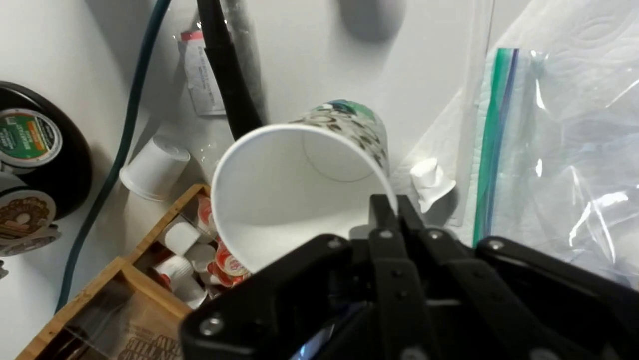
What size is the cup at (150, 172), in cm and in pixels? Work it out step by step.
Real size: about 5.6 cm
Endpoints: (137, 195), (169, 140)
Size in the image = sqrt((169 - 137)^2 + (195 - 140)^2) = 64 px
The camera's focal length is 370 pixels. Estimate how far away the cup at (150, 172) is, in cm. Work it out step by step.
Distance = focal length * real size / size in the image = 370 * 5.6 / 64 = 32.4 cm
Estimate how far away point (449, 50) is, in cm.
28.9
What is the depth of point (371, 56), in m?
0.298
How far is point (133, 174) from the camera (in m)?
0.322
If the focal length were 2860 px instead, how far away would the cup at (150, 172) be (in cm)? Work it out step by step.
Distance = focal length * real size / size in the image = 2860 * 5.6 / 64 = 250.2 cm
